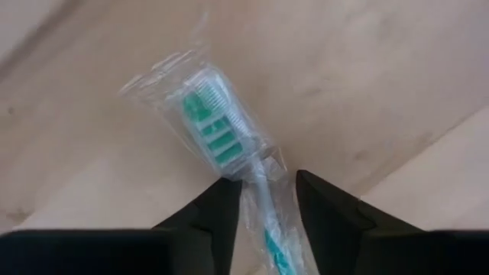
Is the wrapped teal toothbrush @ (218, 125) to the gripper's left or to its right? Answer: Left
If I'm looking through this camera, how far away is the wrapped teal toothbrush @ (218, 125) (centimetres)? Answer: Approx. 9.5 centimetres
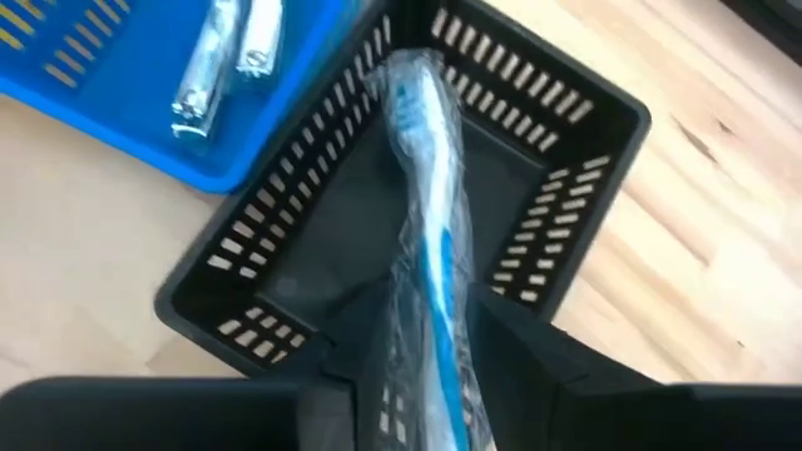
If I'm looking through this camera, how far away is the wrapped blue toothbrush @ (426, 238) (centimetres)? Answer: Approx. 13.6 centimetres
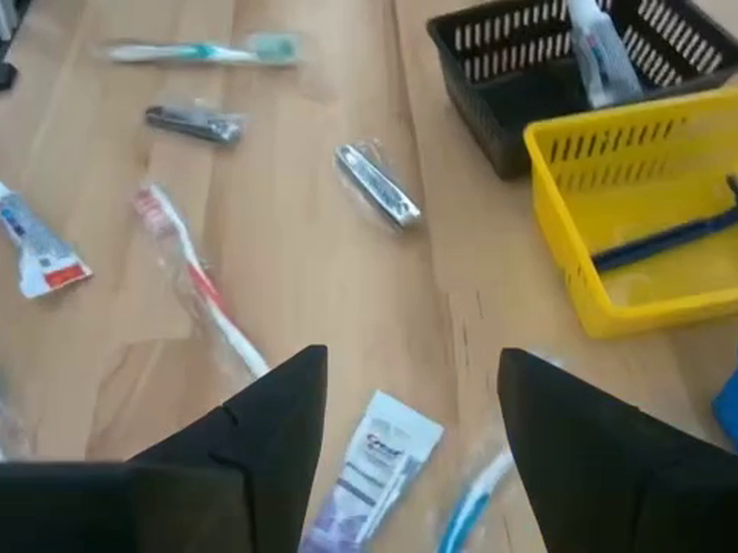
If I'm looking through this camera, how far away is the wrapped white tube (centimetres)? Answer: Approx. 22.7 centimetres
